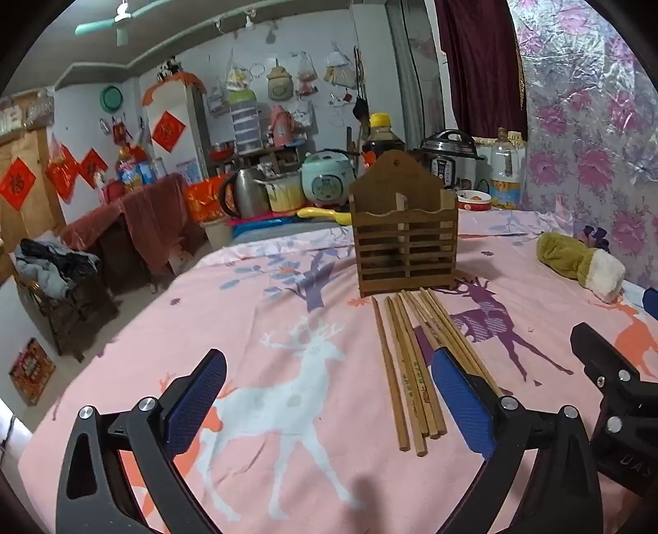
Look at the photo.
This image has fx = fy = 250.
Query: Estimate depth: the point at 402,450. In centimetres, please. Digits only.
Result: 15.0
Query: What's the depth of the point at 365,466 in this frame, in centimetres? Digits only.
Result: 14.3
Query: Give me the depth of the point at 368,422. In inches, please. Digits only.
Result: 7.0
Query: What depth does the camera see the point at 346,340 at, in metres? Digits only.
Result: 0.273
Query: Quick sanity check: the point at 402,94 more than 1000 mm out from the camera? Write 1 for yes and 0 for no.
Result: 1
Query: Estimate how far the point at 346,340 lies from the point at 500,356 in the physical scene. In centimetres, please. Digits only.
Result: 17.0
